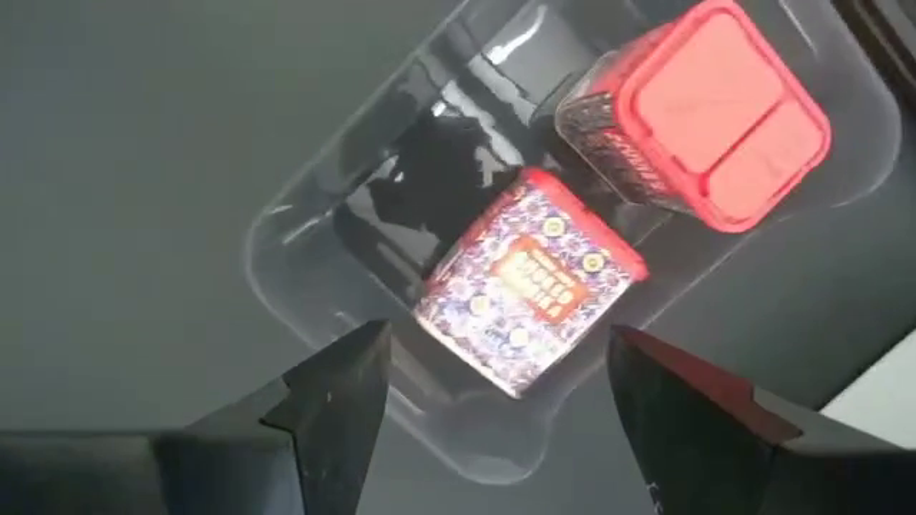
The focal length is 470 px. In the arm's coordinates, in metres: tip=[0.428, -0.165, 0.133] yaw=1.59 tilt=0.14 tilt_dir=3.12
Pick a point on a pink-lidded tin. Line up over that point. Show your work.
Pink-lidded tin: at (538, 269)
Going straight down, the gripper lands at: (486, 260)
Error right in the image ~ 0.022 m
Error up in the image ~ -0.003 m
Image right, in the arm's axes = (cos(yaw), sin(yaw)) = (cos(1.59), sin(1.59)) = (-0.019, 1.000)
Image up, in the arm's axes = (-sin(yaw), cos(yaw)) = (-1.000, -0.019)
Move = error right * image right + error up * image up = 0.022 * (-0.019, 1.000) + (-0.003) * (-1.000, -0.019) = (0.003, 0.022) m
New position = tip + move = (0.428, -0.165) + (0.003, 0.022) = (0.431, -0.143) m
Distance to move = sqrt(0.003**2 + 0.022**2) = 0.022 m
Lined up to begin with (within 0.02 m)? 0.022 >= 0.02, so no
